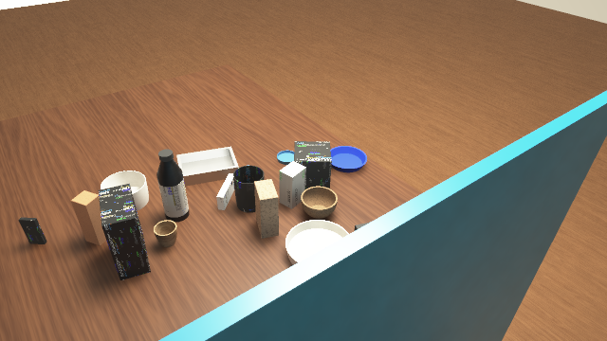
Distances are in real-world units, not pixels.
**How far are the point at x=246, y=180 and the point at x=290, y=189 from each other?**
Roughly 12.2 cm

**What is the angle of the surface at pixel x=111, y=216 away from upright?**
Roughly 90°

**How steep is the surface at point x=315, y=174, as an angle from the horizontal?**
Roughly 90°

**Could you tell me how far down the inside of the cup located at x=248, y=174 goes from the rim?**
Roughly 8.3 cm

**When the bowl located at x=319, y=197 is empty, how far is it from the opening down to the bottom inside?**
Roughly 4.3 cm

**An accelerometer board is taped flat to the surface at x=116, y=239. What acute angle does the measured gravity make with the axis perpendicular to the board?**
Roughly 90°

